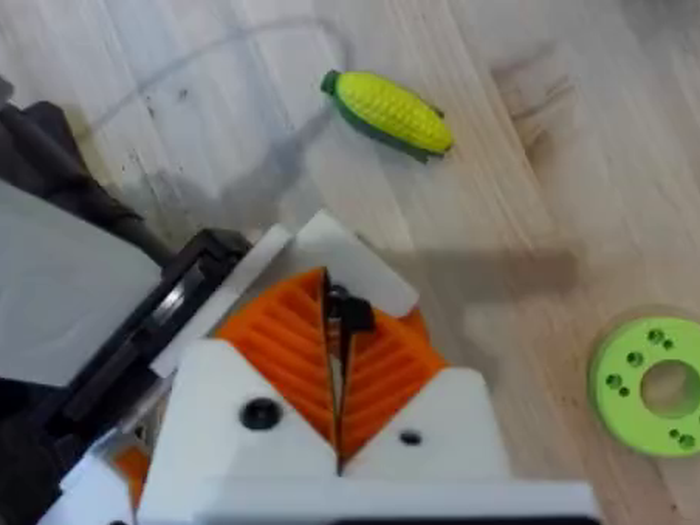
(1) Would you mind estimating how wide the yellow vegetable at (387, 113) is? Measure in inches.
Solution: 1.4
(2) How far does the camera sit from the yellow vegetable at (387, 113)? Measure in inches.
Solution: 14.2
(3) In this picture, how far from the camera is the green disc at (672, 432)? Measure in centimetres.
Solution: 35.8
